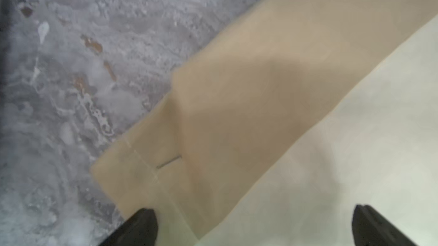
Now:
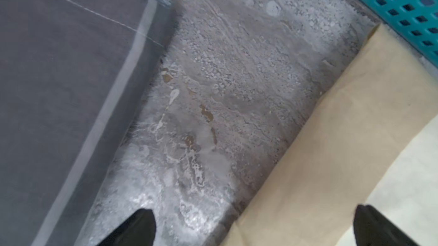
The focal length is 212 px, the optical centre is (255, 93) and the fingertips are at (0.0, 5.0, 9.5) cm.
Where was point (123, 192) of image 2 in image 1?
[15, 164]
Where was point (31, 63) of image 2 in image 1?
out of view
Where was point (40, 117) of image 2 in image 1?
out of view
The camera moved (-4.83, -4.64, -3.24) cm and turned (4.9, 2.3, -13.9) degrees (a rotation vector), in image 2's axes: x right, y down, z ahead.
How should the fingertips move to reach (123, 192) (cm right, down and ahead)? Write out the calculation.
In image 1: (15, 164)
Lens distortion: small
With the camera's turn undone = (15, 164) rotated by (-4.9, -2.3, 13.9) degrees = (-24, 123)
Disparity in x = -24 - 123 = -147 px
Pixels from centre = -24 - 255 = -279 px
Depth = (focal length * move right - pixels from centre * move ahead) / disparity = (212 * (-4.83) - (-279) * (-3.24)) / (-147) = (-1023.96 - 903.96) / (-147) = -1927.92 / (-147) = 13.1 cm
Right of the camera ~ -8.2 cm
Down from the camera ~ 5.8 cm
From the fingertips = (right, down, depth) - fingertips = (-8.2, 5.8, 13.1) - (0.0, 5.0, 9.5) = (-8.2, 0.8, 3.6) cm
Between the fingers? no
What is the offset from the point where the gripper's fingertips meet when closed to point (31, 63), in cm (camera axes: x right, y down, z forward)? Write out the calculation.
In image 1: out of view, so can't triangulate
Depth by eye ~ 11.0 cm
Right of the camera = (x - centre x) * depth / focal length = (31 - 255) * 11.0 / 212 = -11.6 cm
Down from the camera = (y - centre y) * depth / focal length = (63 - 93) * 11.0 / 212 = -1.6 cm
From the fingertips = (right, down, depth) - fingertips = (-11.6, -1.6, 11.0) - (0.0, 5.0, 9.5) = (-11.6, -6.6, 1.5) cm
Between the fingers? no
